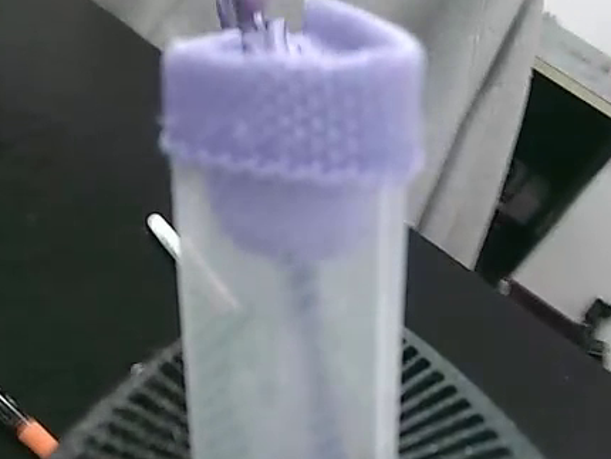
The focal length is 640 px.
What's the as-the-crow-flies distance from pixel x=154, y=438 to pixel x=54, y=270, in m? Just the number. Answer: 0.320
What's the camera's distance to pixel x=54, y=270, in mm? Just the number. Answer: 387
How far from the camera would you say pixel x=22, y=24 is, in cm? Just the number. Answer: 56.7
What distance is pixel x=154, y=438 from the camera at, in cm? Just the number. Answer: 9.2
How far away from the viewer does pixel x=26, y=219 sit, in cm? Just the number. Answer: 40.7
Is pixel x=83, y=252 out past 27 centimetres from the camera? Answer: Yes.
